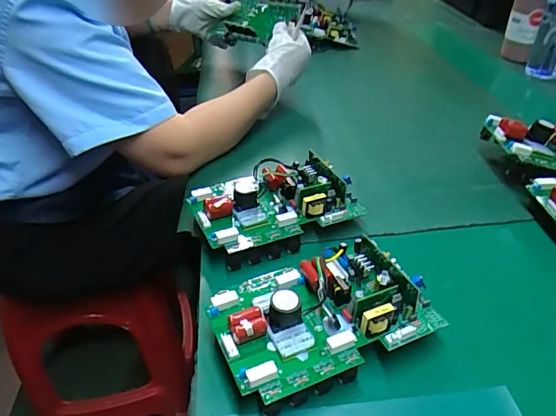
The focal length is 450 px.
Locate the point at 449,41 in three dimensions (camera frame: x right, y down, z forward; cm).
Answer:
(49.7, -48.5, 130.8)

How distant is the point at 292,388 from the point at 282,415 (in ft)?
0.104

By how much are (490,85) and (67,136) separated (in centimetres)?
92.9

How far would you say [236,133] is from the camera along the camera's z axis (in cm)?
68.2

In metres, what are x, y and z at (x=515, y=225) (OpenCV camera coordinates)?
(0.275, 0.020, 0.522)

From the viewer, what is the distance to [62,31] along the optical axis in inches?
19.91

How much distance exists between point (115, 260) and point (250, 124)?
32.7 cm

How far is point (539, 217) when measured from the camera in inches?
20.88

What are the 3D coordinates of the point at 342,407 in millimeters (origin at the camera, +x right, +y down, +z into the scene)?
(49, 153, 346)

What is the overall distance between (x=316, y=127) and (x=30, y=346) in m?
0.672

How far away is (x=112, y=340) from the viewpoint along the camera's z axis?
1.163m

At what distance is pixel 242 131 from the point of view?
0.685 meters

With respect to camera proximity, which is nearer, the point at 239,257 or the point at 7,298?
the point at 239,257

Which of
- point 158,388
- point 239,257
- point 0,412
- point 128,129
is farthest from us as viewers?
point 0,412

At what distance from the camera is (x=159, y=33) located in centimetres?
96.5

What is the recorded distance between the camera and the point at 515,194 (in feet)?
1.874

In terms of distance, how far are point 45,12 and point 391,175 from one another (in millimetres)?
467

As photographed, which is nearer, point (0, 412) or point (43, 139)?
point (43, 139)

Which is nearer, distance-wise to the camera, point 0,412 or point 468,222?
point 468,222

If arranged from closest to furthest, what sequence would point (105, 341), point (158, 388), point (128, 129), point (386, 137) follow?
point (128, 129) < point (386, 137) < point (158, 388) < point (105, 341)

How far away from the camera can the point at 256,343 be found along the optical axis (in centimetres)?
35.8

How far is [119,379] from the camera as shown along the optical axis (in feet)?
3.810

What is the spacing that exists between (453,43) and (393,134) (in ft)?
2.346
